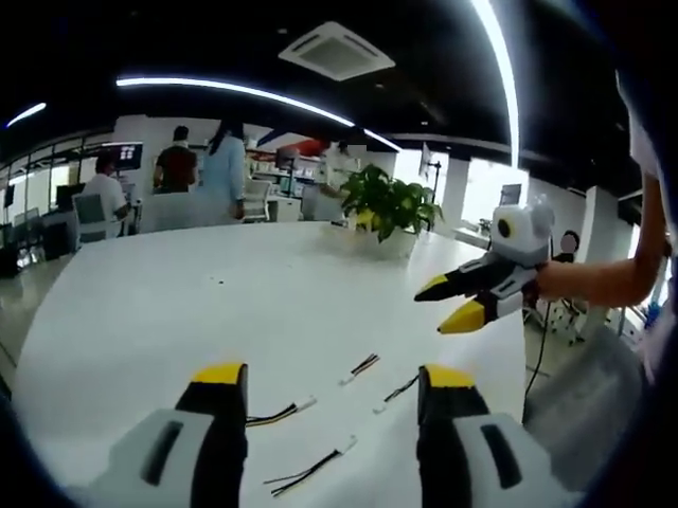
Pixel 406,137 closer than 9600 millimetres to the lens? Answer yes or no. -> yes
Give me the depth of the white table at 159,307. -> 309 millimetres
What's the depth to the potted plant at 388,203? -> 717 millimetres
Could you tell me how far apart the white table at 159,307 and the potted plant at 388,203 really are? -> 702 millimetres
Give me the range from the camera to pixel 202,319. -> 317 millimetres
depth from camera for pixel 374,285 -> 567 millimetres
